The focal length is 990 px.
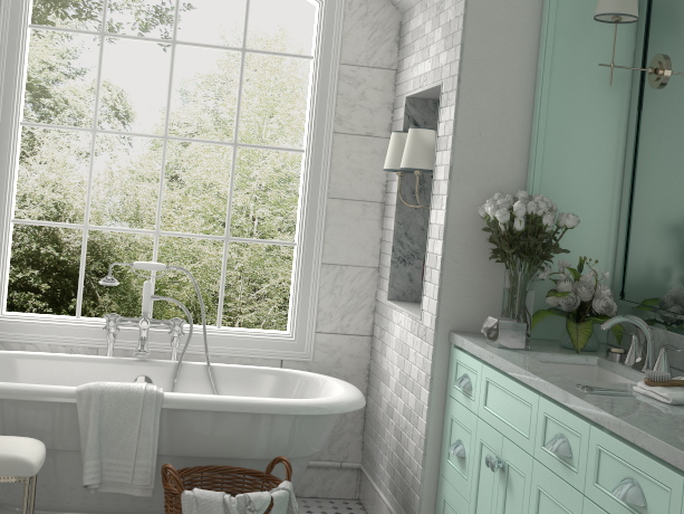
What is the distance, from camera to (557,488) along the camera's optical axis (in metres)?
3.18

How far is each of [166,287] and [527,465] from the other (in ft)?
24.3

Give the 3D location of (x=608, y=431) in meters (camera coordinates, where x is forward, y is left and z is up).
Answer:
(2.91, -0.77, -0.50)

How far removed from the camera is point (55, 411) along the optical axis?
4290mm

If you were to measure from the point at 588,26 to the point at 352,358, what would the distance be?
225 cm

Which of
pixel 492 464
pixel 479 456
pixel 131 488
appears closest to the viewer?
pixel 492 464

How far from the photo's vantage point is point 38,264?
1017cm

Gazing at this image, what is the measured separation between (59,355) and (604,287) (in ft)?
8.85

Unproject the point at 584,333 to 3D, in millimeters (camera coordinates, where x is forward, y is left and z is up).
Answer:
(4021, -971, -305)

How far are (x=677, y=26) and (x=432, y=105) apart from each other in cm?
151

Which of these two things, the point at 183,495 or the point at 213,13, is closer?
the point at 183,495

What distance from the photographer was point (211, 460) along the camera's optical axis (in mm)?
4487

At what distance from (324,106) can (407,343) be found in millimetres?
1456

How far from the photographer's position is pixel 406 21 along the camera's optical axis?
538cm

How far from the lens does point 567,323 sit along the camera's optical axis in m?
4.04

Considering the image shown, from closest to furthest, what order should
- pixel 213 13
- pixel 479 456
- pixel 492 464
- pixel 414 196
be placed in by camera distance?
pixel 492 464
pixel 479 456
pixel 414 196
pixel 213 13

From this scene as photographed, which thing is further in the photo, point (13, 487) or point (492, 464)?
point (13, 487)

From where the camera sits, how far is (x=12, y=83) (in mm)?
5144

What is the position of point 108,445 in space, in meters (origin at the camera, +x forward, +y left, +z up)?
(4.24, 1.00, -0.80)

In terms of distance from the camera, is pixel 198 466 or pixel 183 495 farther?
pixel 198 466

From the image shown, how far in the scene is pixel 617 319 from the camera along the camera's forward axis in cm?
372

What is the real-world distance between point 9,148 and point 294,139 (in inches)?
219

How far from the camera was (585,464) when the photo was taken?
9.84 ft
